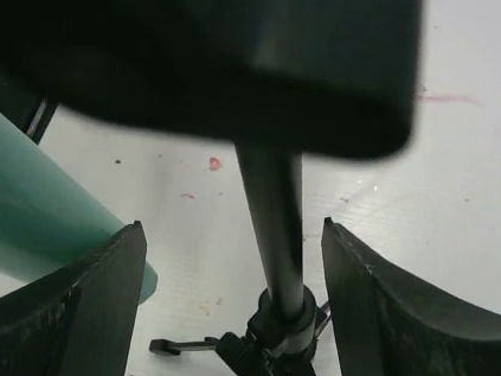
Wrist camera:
Tell me the distance from the camera to the tripod near column 276, row 349. Report lengths in mm. I'd say 158 mm.
State whether the tripod near column 276, row 349 appears left or right of the gripper. Right, judging by the image.
